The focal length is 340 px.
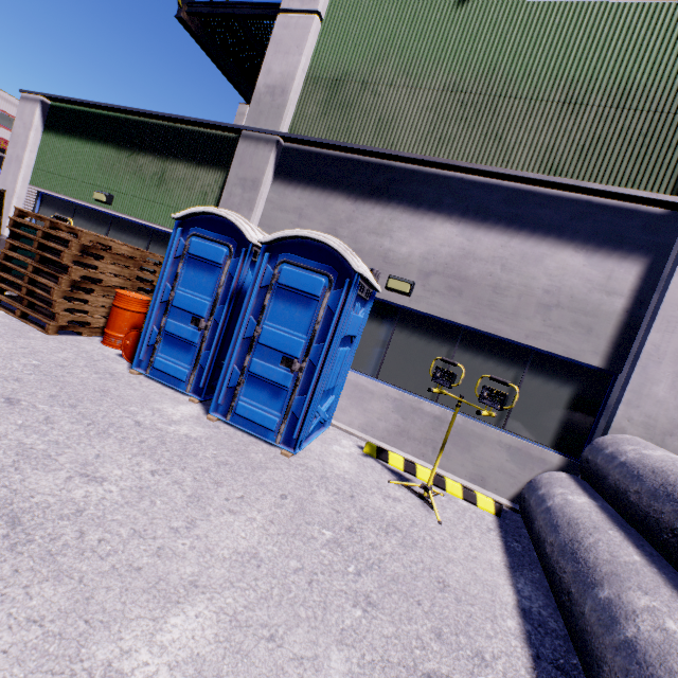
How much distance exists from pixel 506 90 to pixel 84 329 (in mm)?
8813

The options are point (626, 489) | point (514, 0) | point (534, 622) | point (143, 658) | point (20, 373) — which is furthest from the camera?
point (514, 0)

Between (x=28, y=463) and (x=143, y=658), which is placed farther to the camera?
(x=28, y=463)

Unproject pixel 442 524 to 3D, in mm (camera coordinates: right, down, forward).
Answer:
(1272, 2290, 4176)

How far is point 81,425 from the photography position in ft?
12.0

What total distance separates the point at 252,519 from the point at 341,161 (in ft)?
20.9

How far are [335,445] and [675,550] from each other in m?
3.92

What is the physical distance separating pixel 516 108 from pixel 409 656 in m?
7.39

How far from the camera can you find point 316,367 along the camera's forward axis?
450cm

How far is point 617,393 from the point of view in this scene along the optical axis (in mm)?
5016

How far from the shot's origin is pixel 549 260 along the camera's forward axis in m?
5.48

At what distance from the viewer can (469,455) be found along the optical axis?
5754 mm

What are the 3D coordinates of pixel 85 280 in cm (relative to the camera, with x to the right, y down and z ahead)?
(-474, -110, 634)

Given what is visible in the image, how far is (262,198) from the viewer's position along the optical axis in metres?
7.13

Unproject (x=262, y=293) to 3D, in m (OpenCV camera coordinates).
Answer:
(-1.09, -0.64, 4.80)

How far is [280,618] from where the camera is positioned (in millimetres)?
2264

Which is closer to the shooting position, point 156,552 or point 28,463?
point 156,552

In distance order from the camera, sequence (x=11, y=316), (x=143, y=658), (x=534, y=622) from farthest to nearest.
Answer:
1. (x=11, y=316)
2. (x=534, y=622)
3. (x=143, y=658)

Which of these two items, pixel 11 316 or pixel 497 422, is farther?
pixel 11 316

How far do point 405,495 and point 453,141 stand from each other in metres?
5.94

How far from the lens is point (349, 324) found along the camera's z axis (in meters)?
4.91

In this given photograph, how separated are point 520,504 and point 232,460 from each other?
161 inches

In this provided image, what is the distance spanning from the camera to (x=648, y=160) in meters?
5.11
